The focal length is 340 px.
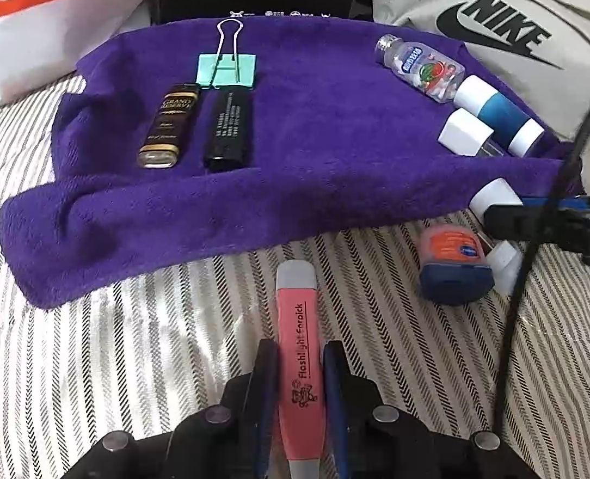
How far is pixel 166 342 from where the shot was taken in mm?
122

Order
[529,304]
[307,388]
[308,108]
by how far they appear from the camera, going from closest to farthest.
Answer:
[307,388] < [529,304] < [308,108]

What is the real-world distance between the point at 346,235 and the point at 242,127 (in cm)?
8.4

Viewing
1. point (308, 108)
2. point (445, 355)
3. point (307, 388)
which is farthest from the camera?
point (308, 108)

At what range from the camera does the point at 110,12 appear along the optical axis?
217 mm

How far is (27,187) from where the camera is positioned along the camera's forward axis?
162mm

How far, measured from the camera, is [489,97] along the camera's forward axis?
0.215m

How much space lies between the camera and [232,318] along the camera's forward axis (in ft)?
0.433

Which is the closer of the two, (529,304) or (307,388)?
(307,388)

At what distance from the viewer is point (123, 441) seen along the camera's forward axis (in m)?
0.059

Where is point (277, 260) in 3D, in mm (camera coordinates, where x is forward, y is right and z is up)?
(149, -8, -9)

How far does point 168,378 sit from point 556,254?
239mm

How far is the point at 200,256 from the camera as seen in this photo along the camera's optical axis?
0.472 ft

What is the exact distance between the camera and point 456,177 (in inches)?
5.96

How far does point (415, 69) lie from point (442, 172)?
15.3 centimetres

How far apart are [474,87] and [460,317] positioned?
7.45 inches

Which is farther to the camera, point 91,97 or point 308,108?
point 308,108

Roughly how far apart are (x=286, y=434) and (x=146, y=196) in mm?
98

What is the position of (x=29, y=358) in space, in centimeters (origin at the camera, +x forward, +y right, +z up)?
(10.7, -11.9, -5.0)

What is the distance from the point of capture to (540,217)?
127 millimetres

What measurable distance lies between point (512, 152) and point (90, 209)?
277 millimetres

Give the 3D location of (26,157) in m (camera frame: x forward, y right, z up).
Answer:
(0.177, -0.191, 0.064)

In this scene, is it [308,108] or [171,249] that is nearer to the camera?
[171,249]
